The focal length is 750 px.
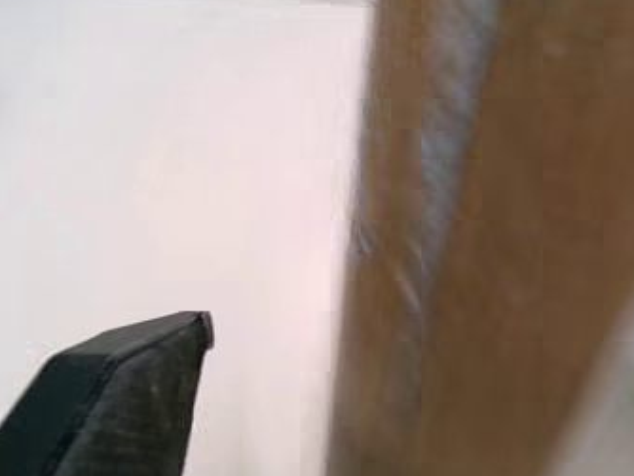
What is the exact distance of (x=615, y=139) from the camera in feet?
0.225

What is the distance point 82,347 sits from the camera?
0.260ft

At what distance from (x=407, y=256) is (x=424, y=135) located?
0.50 inches

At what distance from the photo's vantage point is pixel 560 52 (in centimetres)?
6.7

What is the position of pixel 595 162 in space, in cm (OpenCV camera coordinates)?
(2.6, -0.7, 6.9)

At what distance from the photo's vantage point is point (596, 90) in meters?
0.067

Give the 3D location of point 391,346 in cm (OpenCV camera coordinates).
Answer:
(0.8, 1.2, 8.4)

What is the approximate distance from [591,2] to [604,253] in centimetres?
2.5

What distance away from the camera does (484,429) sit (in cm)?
8.5

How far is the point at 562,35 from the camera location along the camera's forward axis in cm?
6.6

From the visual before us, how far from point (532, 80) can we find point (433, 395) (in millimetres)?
36

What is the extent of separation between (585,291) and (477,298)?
0.012m

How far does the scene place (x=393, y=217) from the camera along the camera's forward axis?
0.079 meters

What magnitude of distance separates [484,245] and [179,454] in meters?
0.045

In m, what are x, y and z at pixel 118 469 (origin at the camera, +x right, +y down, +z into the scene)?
(-0.019, 0.022, 0.073)

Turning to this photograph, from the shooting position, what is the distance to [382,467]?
0.305ft

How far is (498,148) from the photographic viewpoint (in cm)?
7.1
